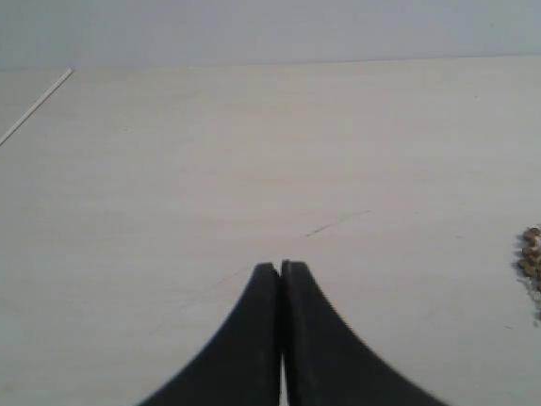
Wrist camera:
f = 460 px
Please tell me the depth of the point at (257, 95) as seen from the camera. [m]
0.590 metres

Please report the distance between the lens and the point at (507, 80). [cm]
57.5 centimetres

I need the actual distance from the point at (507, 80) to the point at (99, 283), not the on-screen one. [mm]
523 millimetres

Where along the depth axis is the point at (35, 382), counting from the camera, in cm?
30.0 centimetres

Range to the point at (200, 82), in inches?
24.9 inches

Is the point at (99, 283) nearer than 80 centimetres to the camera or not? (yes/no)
yes

